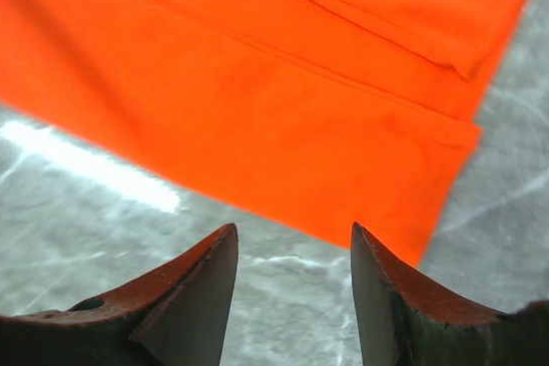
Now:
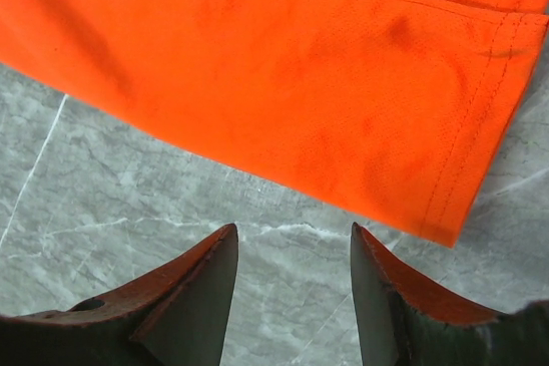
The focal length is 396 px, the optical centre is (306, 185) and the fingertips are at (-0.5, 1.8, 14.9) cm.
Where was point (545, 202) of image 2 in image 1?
[466, 239]
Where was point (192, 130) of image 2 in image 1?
[204, 175]
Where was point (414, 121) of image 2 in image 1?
[393, 182]
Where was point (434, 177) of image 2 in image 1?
[404, 220]
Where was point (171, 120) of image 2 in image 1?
[183, 165]
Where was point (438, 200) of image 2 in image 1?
[405, 236]
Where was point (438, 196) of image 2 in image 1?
[405, 233]
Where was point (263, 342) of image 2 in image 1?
[243, 361]
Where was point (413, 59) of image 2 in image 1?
[395, 141]
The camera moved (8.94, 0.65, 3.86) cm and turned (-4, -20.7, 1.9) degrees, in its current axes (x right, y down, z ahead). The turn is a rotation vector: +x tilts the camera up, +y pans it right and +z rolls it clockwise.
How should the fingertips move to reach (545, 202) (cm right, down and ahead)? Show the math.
Same point in image 1: (466, 239)
Lens distortion: small
Without the rotation = (466, 239) rotated by (4, 20.7, -1.9) degrees = (671, 212)
Shift in x = 671 − 545 = 126 px
Pixels from centre = 671 − 306 = 365 px
Depth = (focal length × move right − pixels from centre × move ahead) / shift = (396 × 8.94 − 365 × 3.86) / 126 = (3540.24 − 1408.9) / 126 = 2131.34 / 126 = 16.9 cm
Right of the camera = (x − centre x) × depth / focal length = (545 − 306) × 16.9 / 396 = 10.2 cm
Down from the camera = (y − centre y) × depth / focal length = (202 − 185) × 16.9 / 396 = 0.7 cm
From the fingertips = (right, down, depth) − fingertips = (10.2, 0.7, 16.9) − (-0.5, 1.8, 14.9) = (10.7, -1.1, 2.0) cm
Would closing now pinch that exact spot? no
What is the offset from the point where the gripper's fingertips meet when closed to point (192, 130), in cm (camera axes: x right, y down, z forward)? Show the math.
Same point in image 1: (204, 175)
Lens distortion: small
Without the rotation = (204, 175) rotated by (4, 20.7, -1.9) degrees = (349, 149)
Shift in x = 349 − 192 = 157 px
Pixels from centre = 349 − 306 = 43 px
Depth = (focal length × move right − pixels from centre × move ahead) / shift = (396 × 8.94 − 43 × 3.86) / 157 = (3540.24 − 165.98) / 157 = 3374.26 / 157 = 21.5 cm
Right of the camera = (x − centre x) × depth / focal length = (192 − 306) × 21.5 / 396 = -6.2 cm
Down from the camera = (y − centre y) × depth / focal length = (130 − 185) × 21.5 / 396 = -3.0 cm
From the fingertips = (right, down, depth) − fingertips = (-6.2, -3.0, 21.5) − (-0.5, 1.8, 14.9) = (-5.7, -4.8, 6.6) cm
Would closing now pinch that exact spot? no
